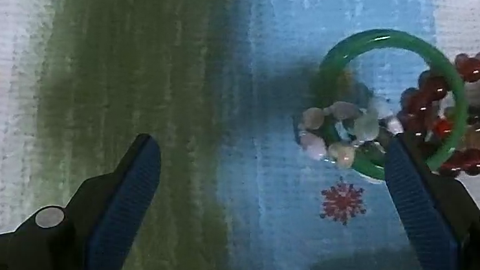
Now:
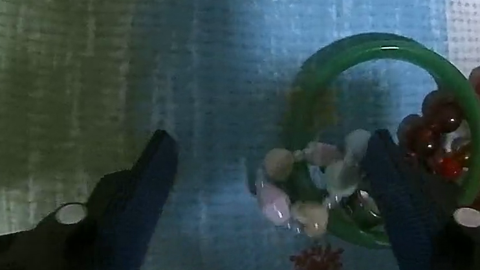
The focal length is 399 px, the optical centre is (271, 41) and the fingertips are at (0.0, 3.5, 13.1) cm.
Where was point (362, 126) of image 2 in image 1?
[373, 95]
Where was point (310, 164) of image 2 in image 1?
[335, 120]
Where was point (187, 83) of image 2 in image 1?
[248, 63]
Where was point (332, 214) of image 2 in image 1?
[357, 152]
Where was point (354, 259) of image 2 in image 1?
[371, 198]
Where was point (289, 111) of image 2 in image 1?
[319, 84]
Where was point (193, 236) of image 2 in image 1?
[251, 170]
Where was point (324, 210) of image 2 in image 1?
[352, 148]
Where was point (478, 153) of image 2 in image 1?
[459, 114]
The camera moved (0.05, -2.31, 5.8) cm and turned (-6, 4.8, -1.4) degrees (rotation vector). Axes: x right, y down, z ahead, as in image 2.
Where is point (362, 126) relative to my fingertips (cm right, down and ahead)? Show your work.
Same point in image 1: (373, 95)
Lens distortion: small
Corrected for the turn = (373, 95) rotated by (6, -4.8, 1.4) degrees = (336, 54)
Disparity in y = 54 − 126 = -72 px
Pixels from centre = 54 − 41 = 13 px
Depth = (focal length × move down − pixels from centre × move ahead) / disparity = (399 × (-2.31) − 13 × 5.8) / (-72) = (-921.69 − 75.4) / (-72) = -997.09 / (-72) = 13.8 cm
Right of the camera ≈ 3.3 cm
Down from the camera ≈ 3.0 cm
From the fingertips = (right, down, depth) − fingertips = (3.3, 3.0, 13.8) − (0.0, 3.5, 13.1) = (3.3, -0.5, 0.7) cm
Would closing now pinch that exact spot? maybe
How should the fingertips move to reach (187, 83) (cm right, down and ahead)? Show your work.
Same point in image 1: (248, 63)
Lens distortion: small
Corrected for the turn = (248, 63) rotated by (6, -4.8, 1.4) degrees = (214, 20)
Disparity in y = 20 − 83 = -63 px
Pixels from centre = 20 − 41 = -21 px
Depth = (focal length × move down − pixels from centre × move ahead) / disparity = (399 × (-2.31) − (-21) × 5.8) / (-63) = (-921.69 − (-121.8)) / (-63) = -799.89 / (-63) = 12.7 cm
Right of the camera = (x − centre x) × depth / focal length = (187 − 271) × 12.7 / 399 = -2.7 cm
Down from the camera = (y − centre y) × depth / focal length = (83 − 41) × 12.7 / 399 = 1.3 cm
From the fingertips = (right, down, depth) − fingertips = (-2.7, 1.3, 12.7) − (0.0, 3.5, 13.1) = (-2.7, -2.2, -0.4) cm
Would closing now pinch that exact spot? no
